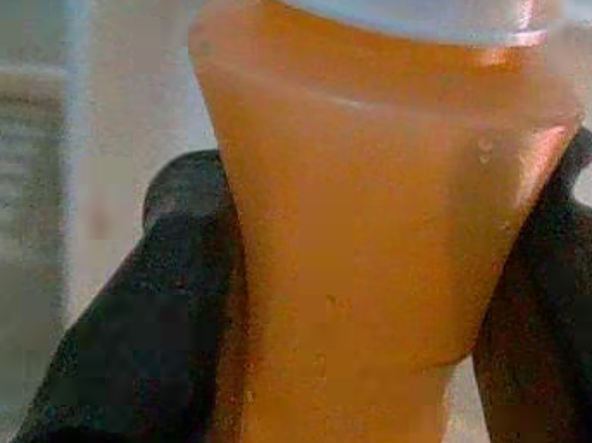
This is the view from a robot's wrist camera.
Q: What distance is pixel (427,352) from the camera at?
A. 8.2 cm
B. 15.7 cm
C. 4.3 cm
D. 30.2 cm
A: A
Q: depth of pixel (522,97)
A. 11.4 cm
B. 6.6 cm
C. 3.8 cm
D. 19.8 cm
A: B
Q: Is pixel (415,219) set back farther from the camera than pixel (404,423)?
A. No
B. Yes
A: A
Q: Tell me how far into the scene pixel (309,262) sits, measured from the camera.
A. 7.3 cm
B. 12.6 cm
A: A
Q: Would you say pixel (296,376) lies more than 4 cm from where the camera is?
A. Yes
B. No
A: A
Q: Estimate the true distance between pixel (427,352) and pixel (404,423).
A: 1.4 cm
